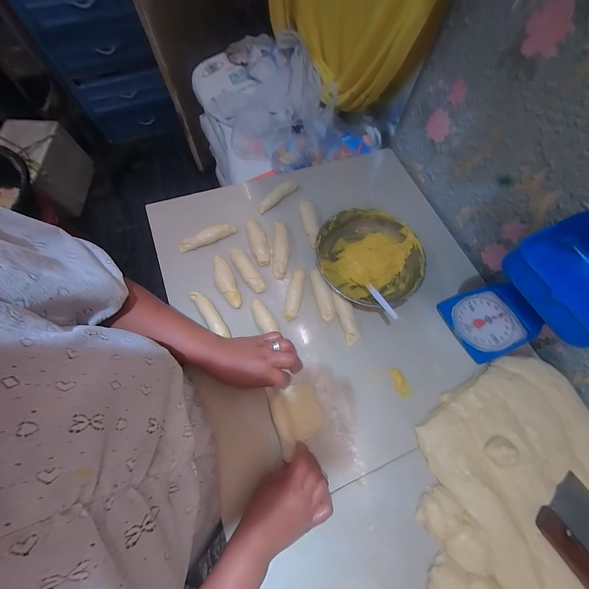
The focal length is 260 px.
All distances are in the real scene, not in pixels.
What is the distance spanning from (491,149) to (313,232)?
33.3 centimetres

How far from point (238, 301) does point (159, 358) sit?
0.648ft

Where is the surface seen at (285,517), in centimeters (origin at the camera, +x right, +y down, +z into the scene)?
(-1.1, 26.6, 30.8)

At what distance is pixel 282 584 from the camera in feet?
1.082

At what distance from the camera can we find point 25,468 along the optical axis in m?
0.158

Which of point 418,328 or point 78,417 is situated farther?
point 418,328

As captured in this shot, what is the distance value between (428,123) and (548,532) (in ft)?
2.265

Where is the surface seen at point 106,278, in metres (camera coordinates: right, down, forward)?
(-0.230, -0.019, 0.315)

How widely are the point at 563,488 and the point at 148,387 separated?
57.5 cm

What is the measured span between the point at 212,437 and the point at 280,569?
18.8cm

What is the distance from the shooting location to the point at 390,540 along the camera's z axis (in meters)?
0.354

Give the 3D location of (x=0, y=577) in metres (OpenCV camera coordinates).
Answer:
(-0.153, 0.147, 0.134)

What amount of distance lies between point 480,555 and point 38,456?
0.509 m

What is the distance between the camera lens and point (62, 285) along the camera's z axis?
25.3cm

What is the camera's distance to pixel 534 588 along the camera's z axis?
0.333 m

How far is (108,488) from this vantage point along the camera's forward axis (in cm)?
19.7

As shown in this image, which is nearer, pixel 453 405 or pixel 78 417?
pixel 78 417

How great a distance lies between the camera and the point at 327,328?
46.3 cm

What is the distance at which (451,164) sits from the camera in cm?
51.4

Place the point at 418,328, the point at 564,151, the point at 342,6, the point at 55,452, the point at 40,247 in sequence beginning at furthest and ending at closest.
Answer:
the point at 342,6, the point at 418,328, the point at 564,151, the point at 40,247, the point at 55,452

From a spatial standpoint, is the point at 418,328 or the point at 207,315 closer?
the point at 207,315

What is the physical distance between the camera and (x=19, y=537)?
0.145 meters

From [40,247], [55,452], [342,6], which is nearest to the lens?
[55,452]
